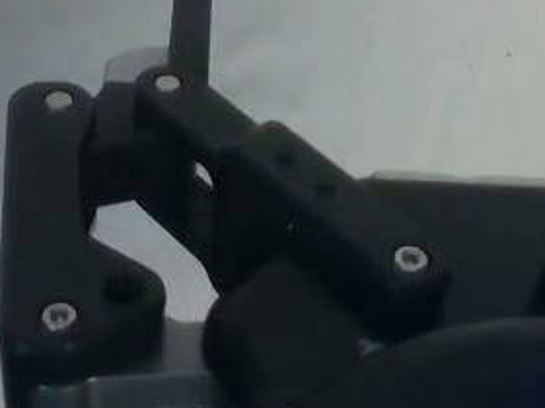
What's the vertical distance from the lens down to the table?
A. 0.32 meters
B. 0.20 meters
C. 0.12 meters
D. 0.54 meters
A
